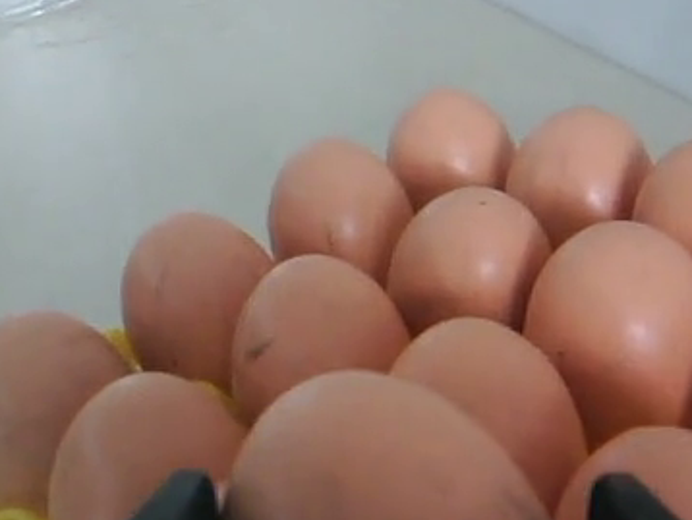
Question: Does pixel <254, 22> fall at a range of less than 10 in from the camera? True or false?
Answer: False.

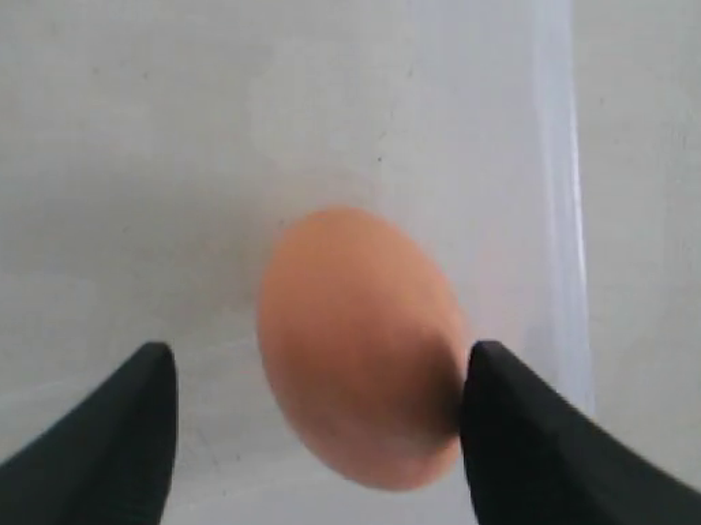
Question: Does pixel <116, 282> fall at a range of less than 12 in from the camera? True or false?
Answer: True.

